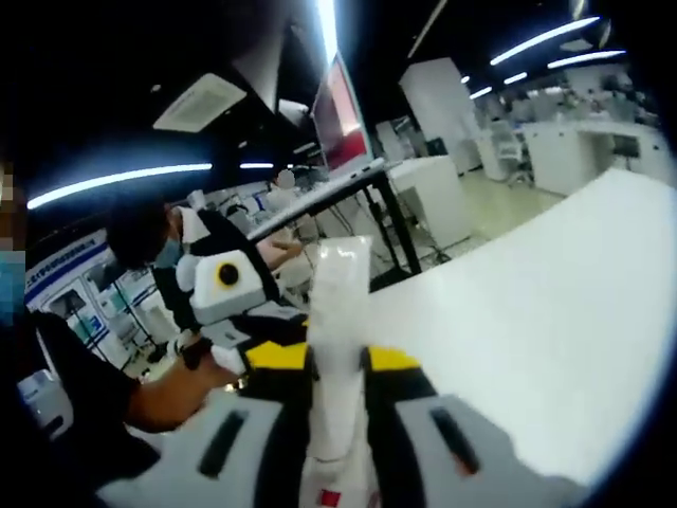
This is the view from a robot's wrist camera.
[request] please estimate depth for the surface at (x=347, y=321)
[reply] 12.0 centimeters
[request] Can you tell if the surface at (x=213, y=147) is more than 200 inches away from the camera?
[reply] no
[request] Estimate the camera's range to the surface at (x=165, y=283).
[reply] 60.8 centimeters
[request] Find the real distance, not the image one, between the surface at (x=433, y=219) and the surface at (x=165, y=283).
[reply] 181.6 centimeters
